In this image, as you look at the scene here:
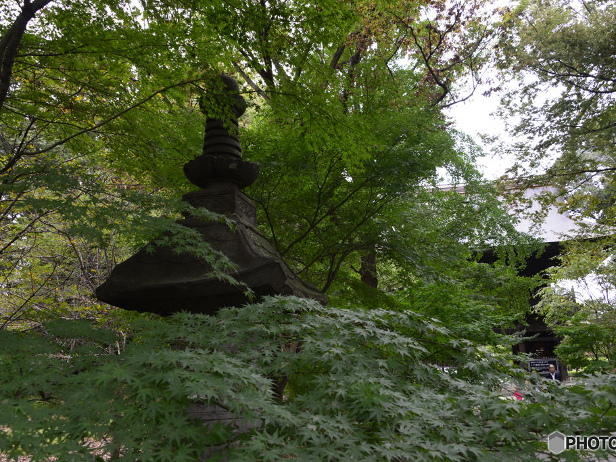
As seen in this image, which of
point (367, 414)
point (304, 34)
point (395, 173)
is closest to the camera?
point (367, 414)

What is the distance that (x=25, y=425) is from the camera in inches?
64.8

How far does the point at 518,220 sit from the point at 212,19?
30.9 ft

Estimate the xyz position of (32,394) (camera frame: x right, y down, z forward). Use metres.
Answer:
(-1.43, 0.85, 2.08)

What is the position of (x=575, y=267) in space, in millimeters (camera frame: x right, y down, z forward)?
(8044, 1097, 11549)

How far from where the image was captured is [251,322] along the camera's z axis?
2672 mm

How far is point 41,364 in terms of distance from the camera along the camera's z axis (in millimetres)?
2265

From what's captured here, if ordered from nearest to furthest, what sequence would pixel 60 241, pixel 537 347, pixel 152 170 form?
pixel 152 170
pixel 60 241
pixel 537 347

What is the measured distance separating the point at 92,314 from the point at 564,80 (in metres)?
10.1

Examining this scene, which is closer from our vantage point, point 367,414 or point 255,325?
point 367,414

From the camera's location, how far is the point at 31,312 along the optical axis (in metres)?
6.07

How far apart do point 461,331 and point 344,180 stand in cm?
310

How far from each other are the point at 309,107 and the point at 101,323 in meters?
4.77

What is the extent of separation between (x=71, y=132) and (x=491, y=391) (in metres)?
5.27

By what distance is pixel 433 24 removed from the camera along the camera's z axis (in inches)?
406

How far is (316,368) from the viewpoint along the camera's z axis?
114 inches

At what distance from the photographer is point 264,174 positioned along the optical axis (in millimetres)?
5954

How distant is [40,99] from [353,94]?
418cm

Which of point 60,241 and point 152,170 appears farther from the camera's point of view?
point 60,241

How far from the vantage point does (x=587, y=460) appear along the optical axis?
1.92 meters

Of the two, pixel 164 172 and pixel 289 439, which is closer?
pixel 289 439

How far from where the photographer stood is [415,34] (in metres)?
10.1

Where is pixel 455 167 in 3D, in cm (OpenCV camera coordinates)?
(334, -144, 877)
